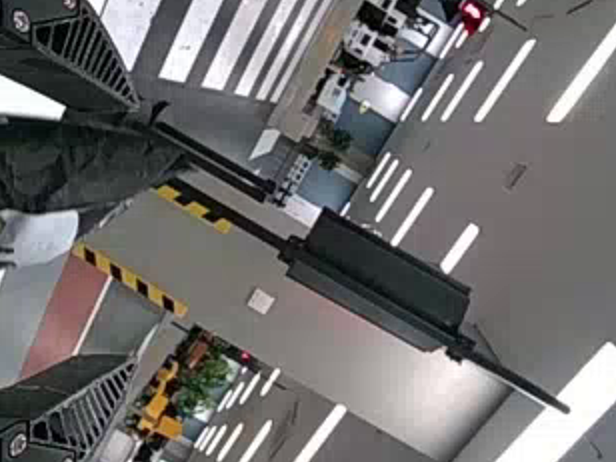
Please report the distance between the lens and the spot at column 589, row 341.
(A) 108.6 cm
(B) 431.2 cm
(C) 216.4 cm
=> (C) 216.4 cm
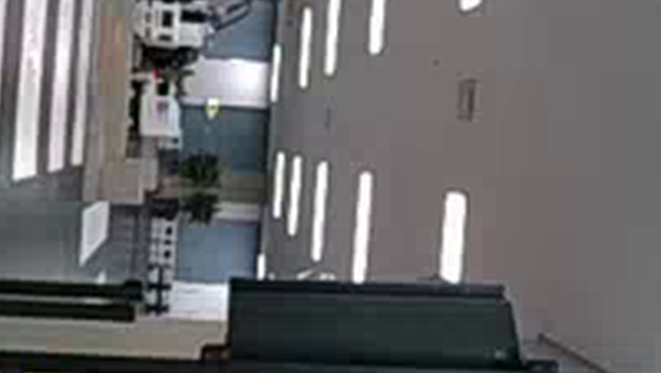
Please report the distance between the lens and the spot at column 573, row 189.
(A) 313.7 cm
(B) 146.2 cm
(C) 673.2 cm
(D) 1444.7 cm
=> (A) 313.7 cm
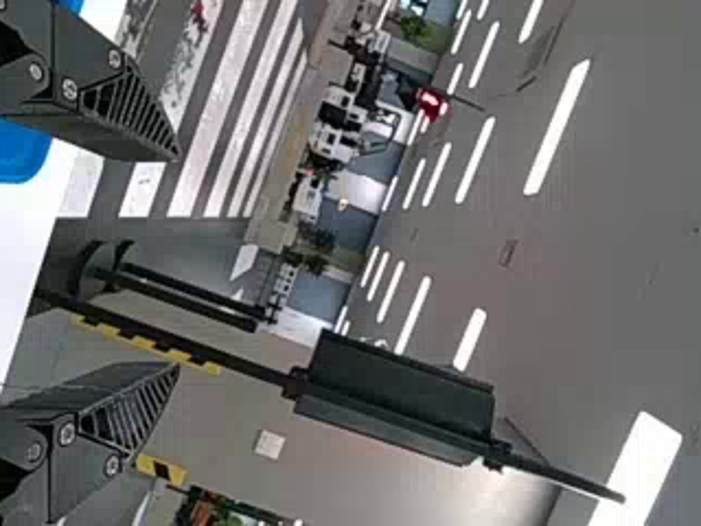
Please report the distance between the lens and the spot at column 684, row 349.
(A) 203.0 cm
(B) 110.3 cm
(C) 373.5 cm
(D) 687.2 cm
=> (A) 203.0 cm
